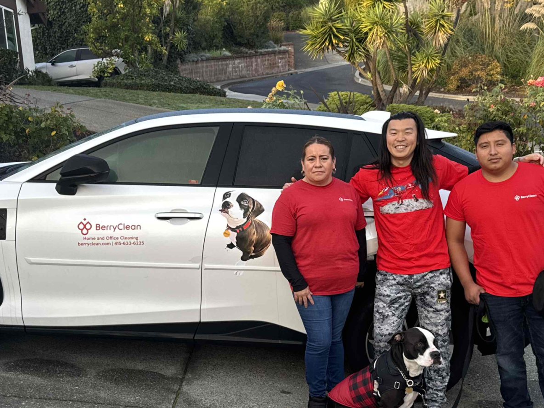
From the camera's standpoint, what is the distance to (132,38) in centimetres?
1959

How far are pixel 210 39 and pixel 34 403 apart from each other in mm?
31700

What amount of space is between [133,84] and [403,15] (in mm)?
8050

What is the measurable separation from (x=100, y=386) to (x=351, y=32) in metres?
10.5

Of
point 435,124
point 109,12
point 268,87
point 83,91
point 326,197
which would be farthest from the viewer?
point 268,87

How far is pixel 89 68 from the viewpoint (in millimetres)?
22641

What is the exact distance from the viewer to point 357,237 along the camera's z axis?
11.3ft

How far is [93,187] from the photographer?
3830 millimetres

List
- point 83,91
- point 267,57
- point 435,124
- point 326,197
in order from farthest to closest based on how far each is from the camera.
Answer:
point 267,57 → point 83,91 → point 435,124 → point 326,197

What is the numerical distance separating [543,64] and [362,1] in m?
6.71

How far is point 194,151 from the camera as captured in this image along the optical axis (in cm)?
391

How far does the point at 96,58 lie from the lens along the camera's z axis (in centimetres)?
2272

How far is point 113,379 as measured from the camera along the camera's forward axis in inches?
157

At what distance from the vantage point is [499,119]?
673 cm

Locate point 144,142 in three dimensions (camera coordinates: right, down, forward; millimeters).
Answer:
(-747, -359, 3918)

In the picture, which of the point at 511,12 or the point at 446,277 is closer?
the point at 446,277

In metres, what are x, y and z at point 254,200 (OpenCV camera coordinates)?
(-0.10, -0.02, 3.74)

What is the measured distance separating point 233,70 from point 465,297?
31.1 meters

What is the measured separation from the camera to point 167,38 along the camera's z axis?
26844 mm

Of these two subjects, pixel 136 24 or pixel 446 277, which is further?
pixel 136 24

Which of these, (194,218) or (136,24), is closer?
(194,218)

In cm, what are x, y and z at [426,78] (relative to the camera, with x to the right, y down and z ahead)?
(315, -257, 1403)

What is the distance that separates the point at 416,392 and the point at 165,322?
143 cm
